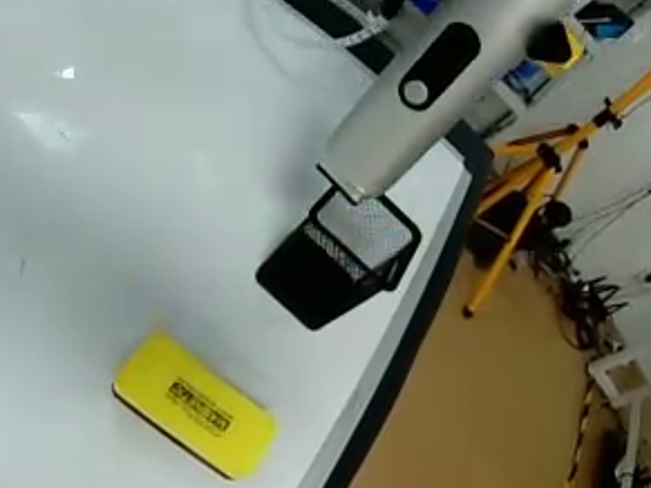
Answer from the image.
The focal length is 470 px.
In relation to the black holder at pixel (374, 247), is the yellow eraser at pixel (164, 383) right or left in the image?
left

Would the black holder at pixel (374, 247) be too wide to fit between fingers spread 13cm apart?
no

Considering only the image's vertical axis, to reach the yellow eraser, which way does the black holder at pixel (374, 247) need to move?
down

